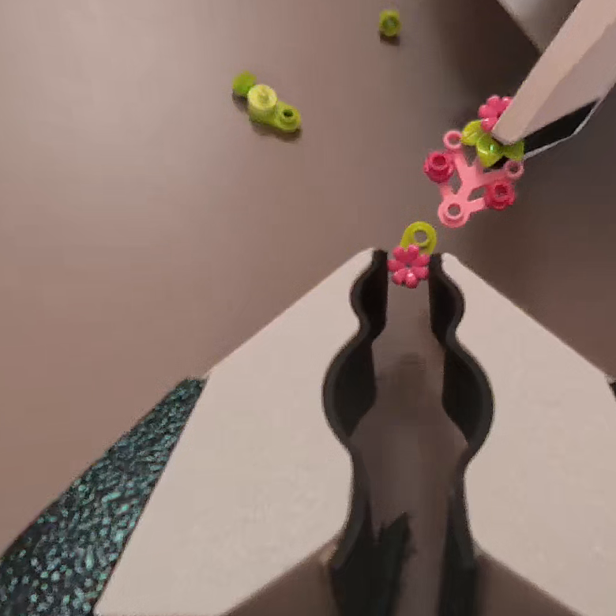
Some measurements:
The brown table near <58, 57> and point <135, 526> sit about 154 millimetres from each other.
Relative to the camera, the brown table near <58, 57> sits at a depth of 190 millimetres.
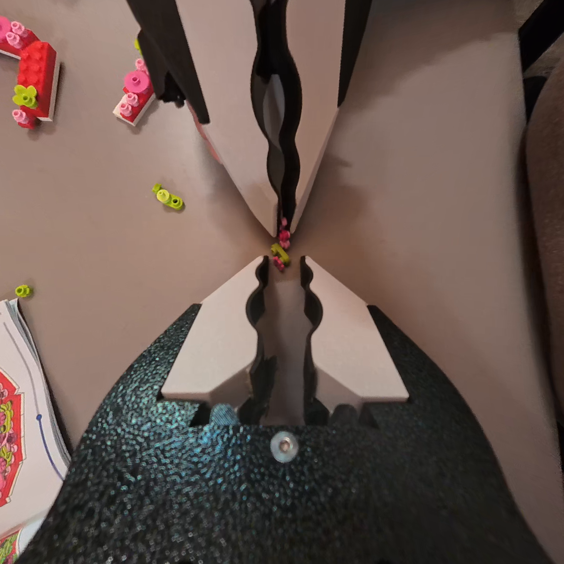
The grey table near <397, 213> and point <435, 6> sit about 168 millimetres from each other.
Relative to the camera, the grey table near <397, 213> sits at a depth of 161 millimetres.
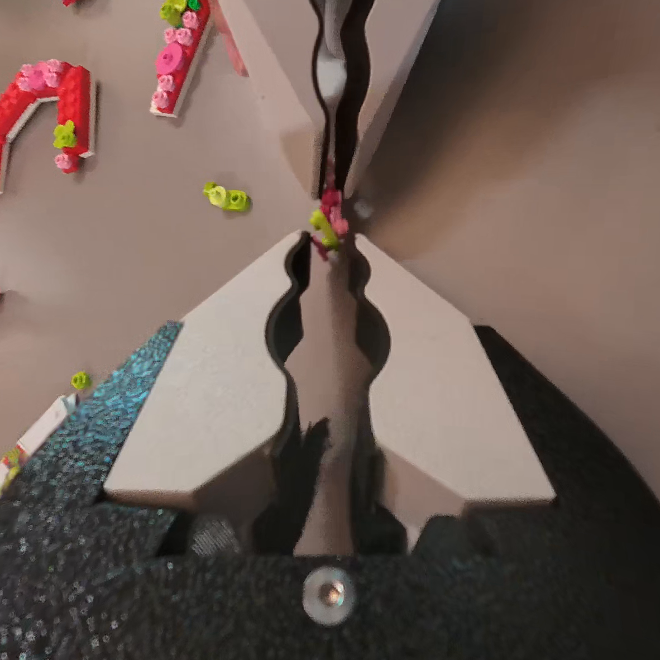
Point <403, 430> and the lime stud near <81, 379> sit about 176 millimetres from each other.
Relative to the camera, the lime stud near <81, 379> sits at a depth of 201 millimetres.
